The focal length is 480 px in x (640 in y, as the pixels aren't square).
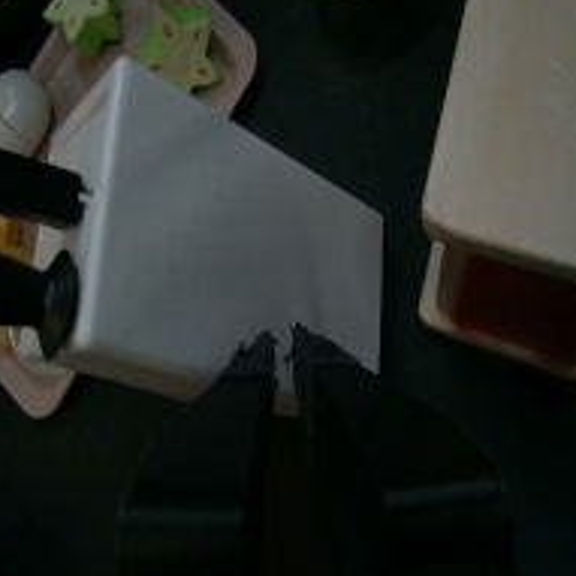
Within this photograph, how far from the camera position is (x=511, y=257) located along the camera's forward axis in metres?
0.138

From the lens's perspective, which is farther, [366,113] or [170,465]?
[366,113]

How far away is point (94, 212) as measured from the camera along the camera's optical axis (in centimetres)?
13.5

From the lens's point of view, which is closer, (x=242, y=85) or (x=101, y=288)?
(x=101, y=288)

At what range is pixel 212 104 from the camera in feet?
0.936

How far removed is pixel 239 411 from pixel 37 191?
81 mm

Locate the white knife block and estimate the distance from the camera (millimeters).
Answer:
[191, 230], 153 millimeters

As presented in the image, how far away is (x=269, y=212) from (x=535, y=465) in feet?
0.474

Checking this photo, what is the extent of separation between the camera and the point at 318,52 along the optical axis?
27.9cm

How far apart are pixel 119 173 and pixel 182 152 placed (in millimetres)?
24

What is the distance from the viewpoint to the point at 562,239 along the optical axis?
131 mm

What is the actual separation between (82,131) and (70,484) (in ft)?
0.572

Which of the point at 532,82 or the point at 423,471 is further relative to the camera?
the point at 532,82

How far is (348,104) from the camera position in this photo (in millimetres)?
268

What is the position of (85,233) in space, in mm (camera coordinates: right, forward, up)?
(-59, 136, 12)

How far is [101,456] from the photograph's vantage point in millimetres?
262

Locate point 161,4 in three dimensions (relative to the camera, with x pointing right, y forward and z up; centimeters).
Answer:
(-7.0, 26.2, 11.8)

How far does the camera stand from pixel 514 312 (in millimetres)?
225
